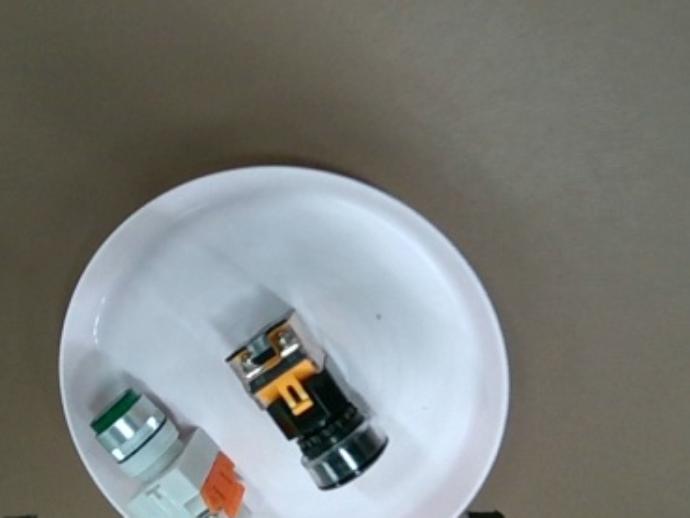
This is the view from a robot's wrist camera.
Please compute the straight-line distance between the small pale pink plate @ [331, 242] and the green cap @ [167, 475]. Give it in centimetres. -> 11.5 cm
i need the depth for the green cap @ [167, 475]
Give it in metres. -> 0.285 m
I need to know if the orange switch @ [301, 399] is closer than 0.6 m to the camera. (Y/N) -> Y
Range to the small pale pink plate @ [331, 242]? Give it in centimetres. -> 29.3 cm
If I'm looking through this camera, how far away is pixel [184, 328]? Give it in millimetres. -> 306 mm
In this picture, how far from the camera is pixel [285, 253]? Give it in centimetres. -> 29.6 cm
